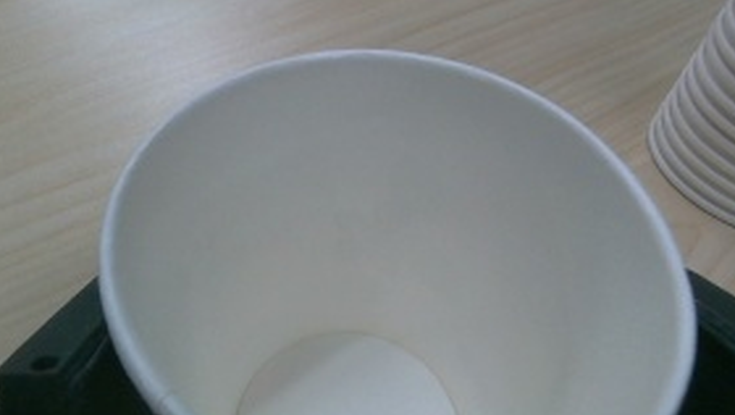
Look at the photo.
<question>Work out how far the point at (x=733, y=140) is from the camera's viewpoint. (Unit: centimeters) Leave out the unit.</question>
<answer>18.2</answer>
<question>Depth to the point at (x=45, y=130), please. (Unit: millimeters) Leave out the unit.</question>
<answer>189</answer>
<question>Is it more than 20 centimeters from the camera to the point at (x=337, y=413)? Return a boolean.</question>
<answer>False</answer>
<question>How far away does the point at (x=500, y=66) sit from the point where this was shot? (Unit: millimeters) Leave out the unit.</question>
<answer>241</answer>
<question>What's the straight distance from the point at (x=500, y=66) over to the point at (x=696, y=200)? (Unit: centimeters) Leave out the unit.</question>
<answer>9.0</answer>
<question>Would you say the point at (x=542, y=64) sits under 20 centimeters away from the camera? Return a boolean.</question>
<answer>False</answer>
